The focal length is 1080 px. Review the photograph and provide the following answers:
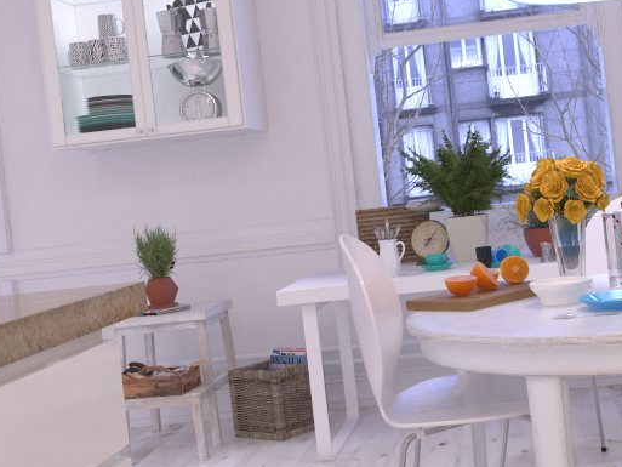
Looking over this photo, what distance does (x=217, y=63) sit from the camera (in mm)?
4376

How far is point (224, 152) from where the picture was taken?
4.80 meters

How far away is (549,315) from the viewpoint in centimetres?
227

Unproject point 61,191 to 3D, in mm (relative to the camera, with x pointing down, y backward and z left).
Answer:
(-193, -4950, 1115)

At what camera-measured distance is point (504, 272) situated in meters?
2.76

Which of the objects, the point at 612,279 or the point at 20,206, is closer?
the point at 612,279

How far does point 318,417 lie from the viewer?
3786mm

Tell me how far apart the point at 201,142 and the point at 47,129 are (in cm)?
71

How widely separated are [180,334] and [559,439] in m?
3.05

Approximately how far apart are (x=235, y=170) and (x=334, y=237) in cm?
53

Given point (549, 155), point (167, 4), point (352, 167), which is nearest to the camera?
point (167, 4)

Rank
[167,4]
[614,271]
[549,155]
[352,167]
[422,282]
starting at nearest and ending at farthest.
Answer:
[614,271], [422,282], [167,4], [352,167], [549,155]

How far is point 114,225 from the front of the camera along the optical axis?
4.91m

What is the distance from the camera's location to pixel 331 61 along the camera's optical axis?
469cm

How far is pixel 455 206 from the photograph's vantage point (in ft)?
13.4

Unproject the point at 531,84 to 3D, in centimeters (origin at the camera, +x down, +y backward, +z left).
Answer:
(-110, -778, -162)

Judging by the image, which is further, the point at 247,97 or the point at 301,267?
the point at 301,267

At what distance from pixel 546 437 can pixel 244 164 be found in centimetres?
292

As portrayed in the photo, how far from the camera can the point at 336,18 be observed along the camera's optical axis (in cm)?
469

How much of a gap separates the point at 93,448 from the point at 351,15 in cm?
355

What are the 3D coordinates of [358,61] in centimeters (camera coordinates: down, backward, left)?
(-76, -470, -21)

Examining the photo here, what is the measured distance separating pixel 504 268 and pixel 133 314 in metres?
1.41

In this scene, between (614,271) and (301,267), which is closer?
(614,271)
